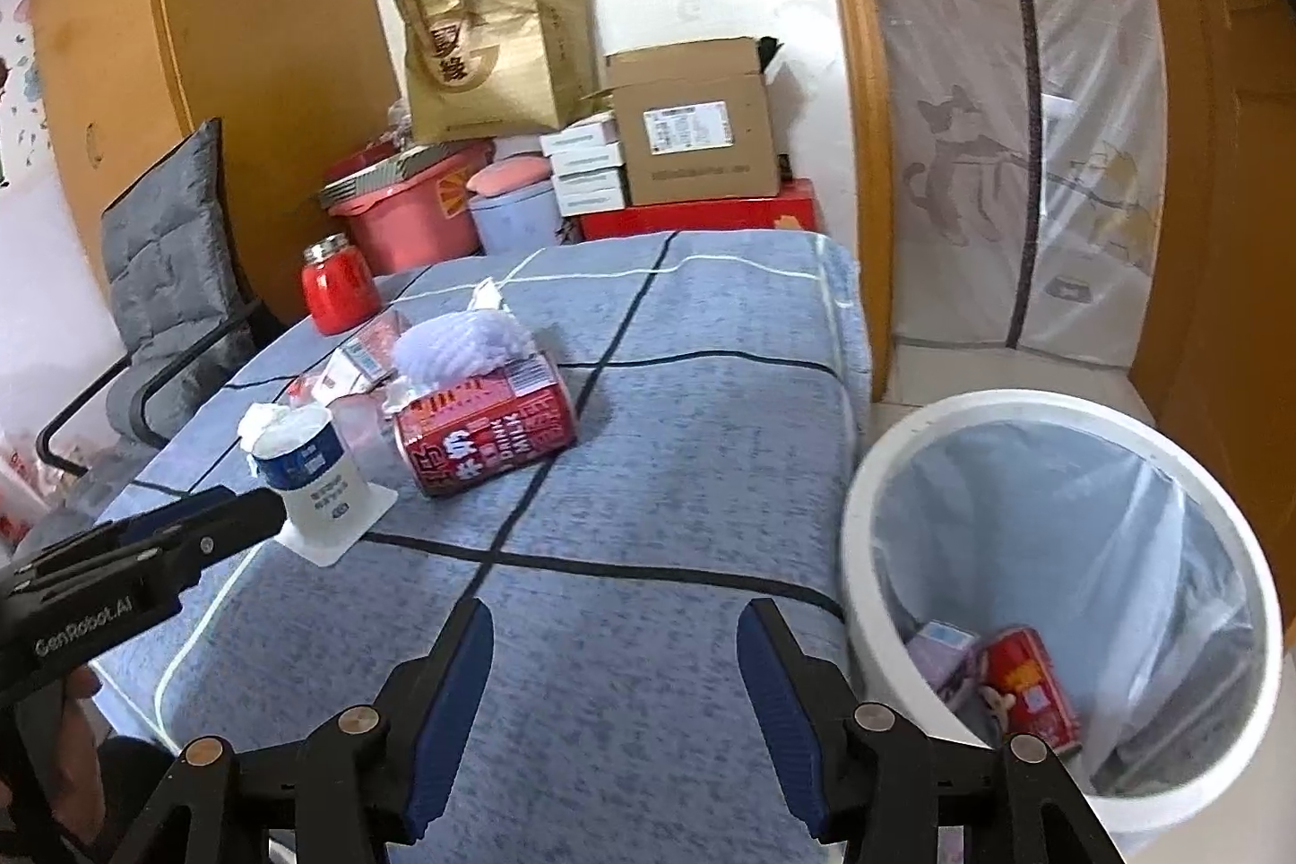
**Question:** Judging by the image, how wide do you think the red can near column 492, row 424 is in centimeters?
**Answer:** Close to 4.8 centimetres.

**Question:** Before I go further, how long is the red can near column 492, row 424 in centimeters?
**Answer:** Approximately 8.4 centimetres.

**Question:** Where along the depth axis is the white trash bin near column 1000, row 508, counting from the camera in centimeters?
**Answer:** I'd estimate 26.7 centimetres.

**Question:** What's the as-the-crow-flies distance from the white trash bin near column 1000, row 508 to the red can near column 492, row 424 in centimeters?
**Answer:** The distance is about 28.9 centimetres.

